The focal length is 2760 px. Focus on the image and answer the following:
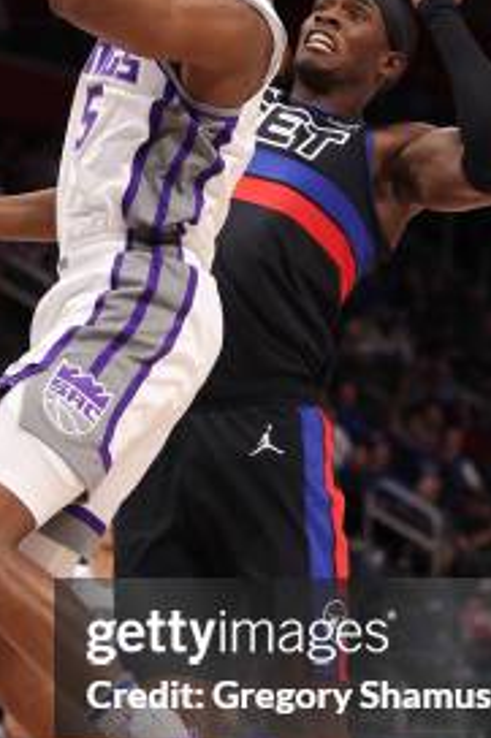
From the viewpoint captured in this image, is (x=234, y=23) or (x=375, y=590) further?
(x=375, y=590)

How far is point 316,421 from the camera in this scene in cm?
670

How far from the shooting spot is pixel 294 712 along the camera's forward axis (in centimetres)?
632

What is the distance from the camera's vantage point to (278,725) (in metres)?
6.30

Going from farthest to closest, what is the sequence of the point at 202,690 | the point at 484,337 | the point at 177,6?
1. the point at 484,337
2. the point at 202,690
3. the point at 177,6

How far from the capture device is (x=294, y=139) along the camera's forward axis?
271 inches

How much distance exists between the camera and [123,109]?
588 centimetres

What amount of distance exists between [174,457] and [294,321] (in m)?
0.46

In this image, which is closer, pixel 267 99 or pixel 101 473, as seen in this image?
pixel 101 473

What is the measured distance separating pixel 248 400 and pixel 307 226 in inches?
18.6

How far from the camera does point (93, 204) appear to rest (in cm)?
591

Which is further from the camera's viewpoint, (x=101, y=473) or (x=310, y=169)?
(x=310, y=169)

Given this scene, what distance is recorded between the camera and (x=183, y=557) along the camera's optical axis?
655cm

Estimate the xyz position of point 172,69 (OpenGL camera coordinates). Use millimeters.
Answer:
(-156, 637, -5864)

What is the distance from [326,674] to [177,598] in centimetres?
42

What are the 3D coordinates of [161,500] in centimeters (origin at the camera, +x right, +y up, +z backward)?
(-20, -31, -654)

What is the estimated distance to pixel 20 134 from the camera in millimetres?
30823

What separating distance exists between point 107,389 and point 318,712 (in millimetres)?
1107

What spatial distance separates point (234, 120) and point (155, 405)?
0.65 meters

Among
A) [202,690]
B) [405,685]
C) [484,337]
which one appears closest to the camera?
[202,690]

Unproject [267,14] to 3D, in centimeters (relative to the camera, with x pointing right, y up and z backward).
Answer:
(5, 75, -587)

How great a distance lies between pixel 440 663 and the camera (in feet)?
67.7

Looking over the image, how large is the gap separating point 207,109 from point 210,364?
55 cm
